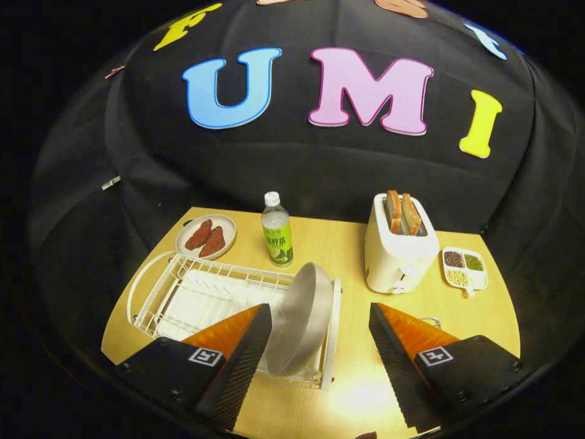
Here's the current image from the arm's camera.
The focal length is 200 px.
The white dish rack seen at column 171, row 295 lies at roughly 40 centimeters from the camera.
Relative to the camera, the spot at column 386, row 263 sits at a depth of 33 centimeters.
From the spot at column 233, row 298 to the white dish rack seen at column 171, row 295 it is 17 centimeters.
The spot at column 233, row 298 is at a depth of 40 centimeters.
